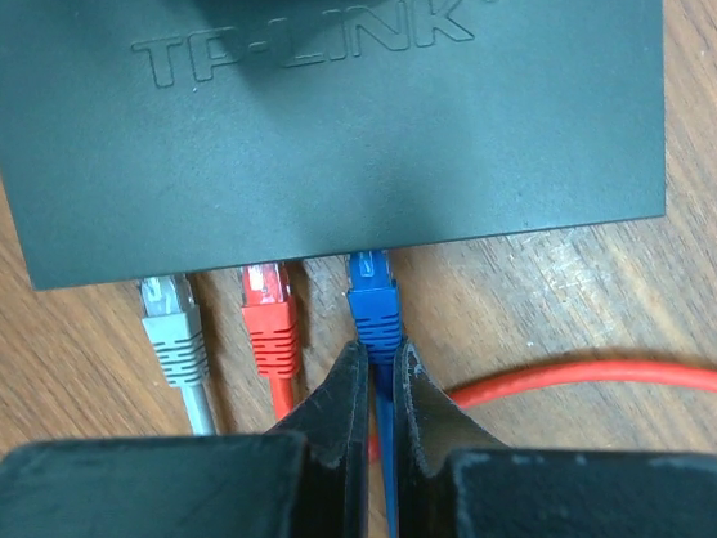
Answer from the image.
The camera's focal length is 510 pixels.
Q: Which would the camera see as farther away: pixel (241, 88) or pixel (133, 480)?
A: pixel (241, 88)
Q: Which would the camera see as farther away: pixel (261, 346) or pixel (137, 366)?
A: pixel (137, 366)
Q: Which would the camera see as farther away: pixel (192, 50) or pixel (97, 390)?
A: pixel (97, 390)
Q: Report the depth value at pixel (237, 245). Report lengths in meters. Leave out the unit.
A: 0.122
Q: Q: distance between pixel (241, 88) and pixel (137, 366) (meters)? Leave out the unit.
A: 0.096
